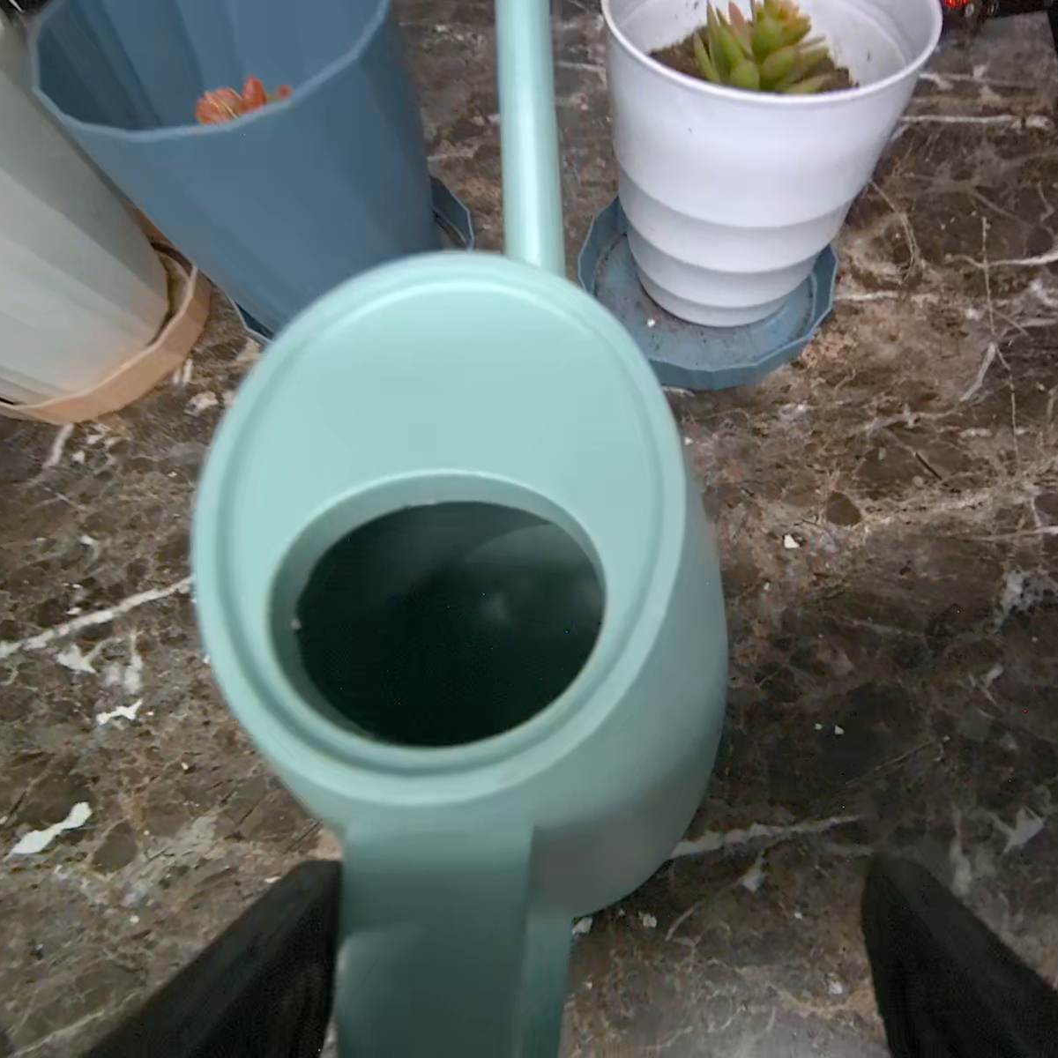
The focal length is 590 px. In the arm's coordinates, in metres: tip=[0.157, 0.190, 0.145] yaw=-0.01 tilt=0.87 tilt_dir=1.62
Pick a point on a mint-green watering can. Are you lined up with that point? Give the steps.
Mint-green watering can: pixel (473, 372)
Where the gripper would land if lowered straight down: (623, 843)
Offset right in the picture: about -0.021 m
Offset up in the picture: about 0.074 m
Picture right, in the arm's axes = (cos(yaw), sin(yaw)) = (cos(-0.01), sin(-0.01)) = (1.000, -0.010)
Picture up, in the arm's axes = (-sin(yaw), cos(yaw)) = (0.010, 1.000)
Move = offset right * picture right + offset up * picture up = -0.021 * (1.000, -0.010) + 0.074 * (0.010, 1.000) = (-0.020, 0.074) m
New position = tip + move = (0.157, 0.190) + (-0.020, 0.074) = (0.137, 0.264) m
Distance to move = sqrt((-0.020)^2 + 0.074^2) = 0.077 m
Lined up (within 0.02 m)? 0.077 >= 0.02, so no
